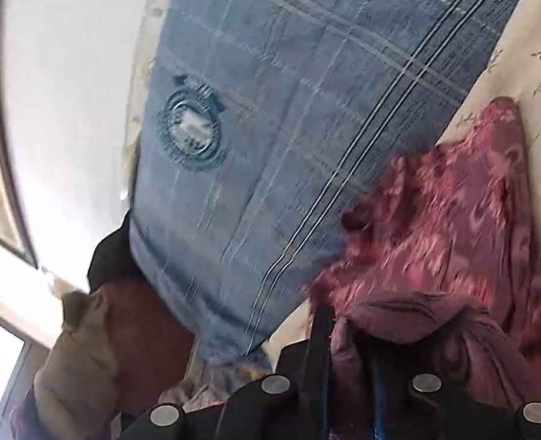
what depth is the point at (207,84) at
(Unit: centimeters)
45.3 centimeters
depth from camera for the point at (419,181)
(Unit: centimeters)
34.2 centimeters
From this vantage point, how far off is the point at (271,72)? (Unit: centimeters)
39.9 centimeters
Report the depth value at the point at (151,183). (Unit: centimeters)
63.0 centimeters
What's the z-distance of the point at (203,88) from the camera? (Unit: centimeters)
46.1 centimeters
